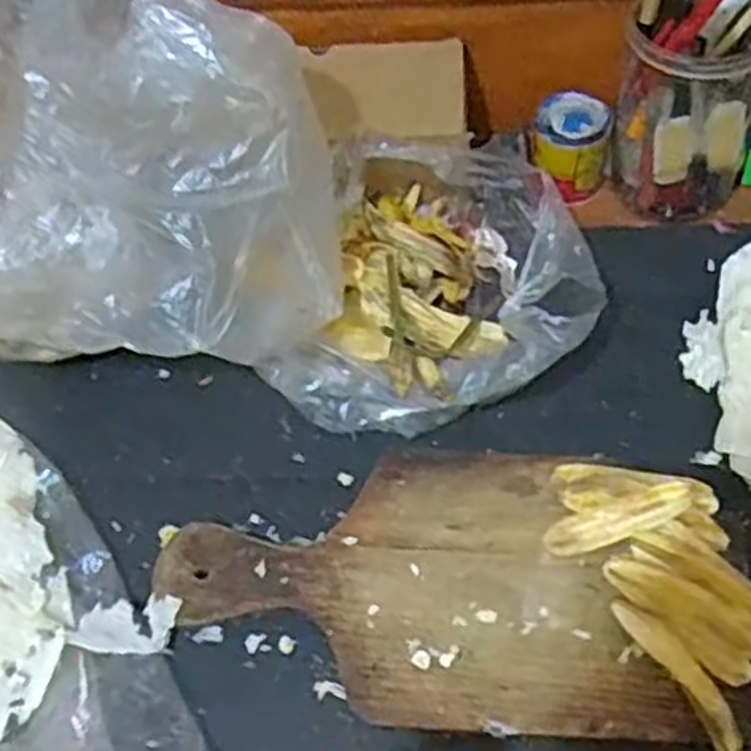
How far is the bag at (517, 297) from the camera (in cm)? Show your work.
Edge pixels: (257, 372), (605, 290)
True span ≈ 23.9 cm
Span in pixels = √((605 − 257)² + (372 − 290)²) = 358 px
Focal length ≈ 920 px
Depth = focal length × true span ÷ span in pixels = 920 × 23.9 ÷ 358 = 61.4 cm
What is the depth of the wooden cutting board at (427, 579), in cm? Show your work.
Edge pixels: (157, 558), (697, 738)
True span ≈ 33.1 cm
Span in pixels = √((697 − 157)² + (738 − 558)²) = 569 px
Depth = focal length × true span ÷ span in pixels = 920 × 33.1 ÷ 569 = 53.5 cm
